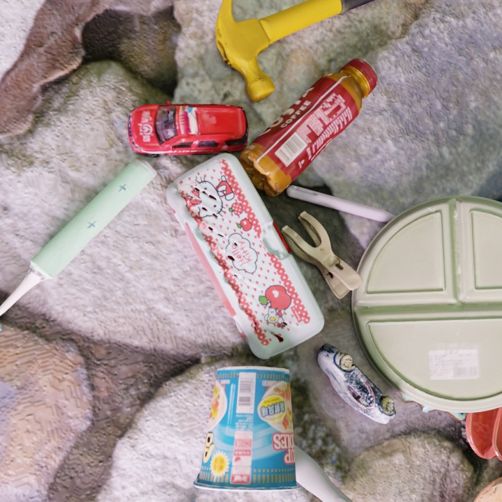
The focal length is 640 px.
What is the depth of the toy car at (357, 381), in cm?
66.2
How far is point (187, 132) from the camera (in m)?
0.616
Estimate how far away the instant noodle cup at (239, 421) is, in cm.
60.5
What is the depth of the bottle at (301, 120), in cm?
67.3
